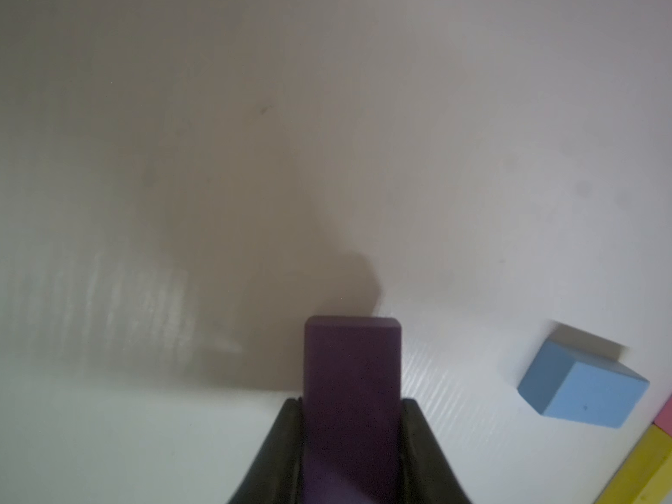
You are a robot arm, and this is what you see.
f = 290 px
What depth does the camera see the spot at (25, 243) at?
Approximately 0.074 m.
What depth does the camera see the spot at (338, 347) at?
Approximately 0.083 m.
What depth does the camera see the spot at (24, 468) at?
Approximately 0.092 m.
